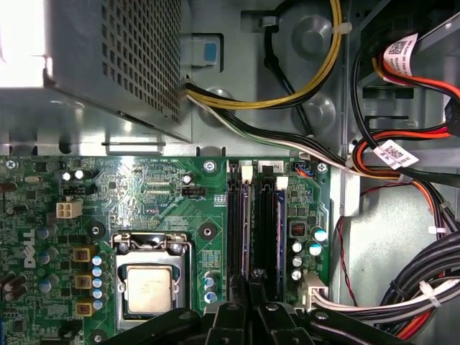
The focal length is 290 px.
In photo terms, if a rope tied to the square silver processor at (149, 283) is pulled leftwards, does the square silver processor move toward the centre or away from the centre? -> away from the centre
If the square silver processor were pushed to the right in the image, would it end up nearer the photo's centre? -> yes
